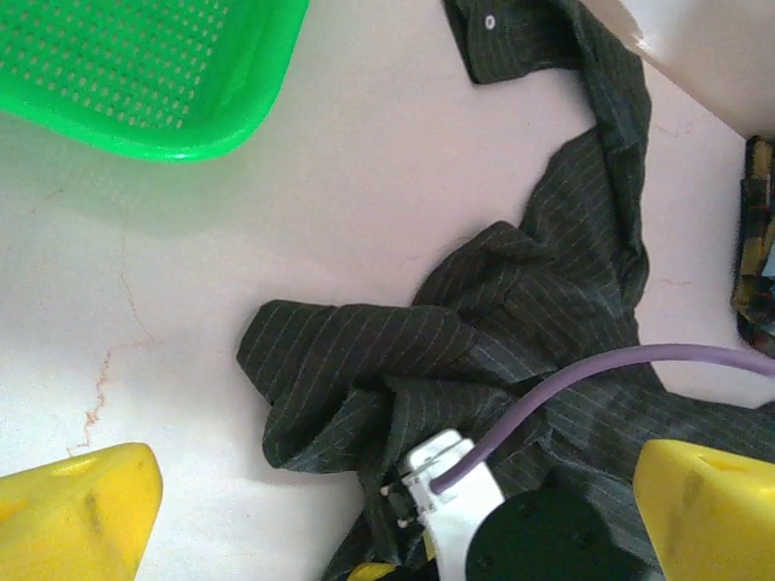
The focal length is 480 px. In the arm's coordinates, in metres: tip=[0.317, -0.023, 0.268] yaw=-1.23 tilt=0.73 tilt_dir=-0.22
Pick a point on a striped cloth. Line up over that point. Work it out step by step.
Striped cloth: pixel (361, 381)
Spot straight below the gripper: (236, 394)
Error right in the picture ≈ 0.074 m
Error up in the picture ≈ 0.008 m
Picture right, in the arm's axes = (cos(yaw), sin(yaw)) = (cos(-1.23), sin(-1.23)) = (0.334, -0.942)
Picture up, in the arm's axes = (-sin(yaw), cos(yaw)) = (0.942, 0.334)
Move = error right × picture right + error up × picture up = 0.074 × (0.334, -0.942) + 0.008 × (0.942, 0.334) = (0.032, -0.067) m
New position = tip + move = (0.317, -0.023) + (0.032, -0.067) = (0.349, -0.090) m
Length of the move = √(0.032² + (-0.067)²) = 0.074 m
Lined up before the move (within 0.02 m)? 0.074 ≥ 0.02, so no
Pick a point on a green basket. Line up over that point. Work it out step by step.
Green basket: pixel (149, 79)
Spot straight below the gripper: (236, 394)
Error right in the picture ≈ -0.064 m
Error up in the picture ≈ 0.207 m
Picture right, in the arm's axes = (cos(yaw), sin(yaw)) = (cos(-1.23), sin(-1.23)) = (0.334, -0.942)
Picture up, in the arm's axes = (-sin(yaw), cos(yaw)) = (0.942, 0.334)
Move = error right × picture right + error up × picture up = -0.064 × (0.334, -0.942) + 0.207 × (0.942, 0.334) = (0.174, 0.129) m
New position = tip + move = (0.317, -0.023) + (0.174, 0.129) = (0.491, 0.106) m
Length of the move = √(0.174² + 0.129²) = 0.217 m
Lined up before the move (within 0.02 m)? 0.217 ≥ 0.02, so no
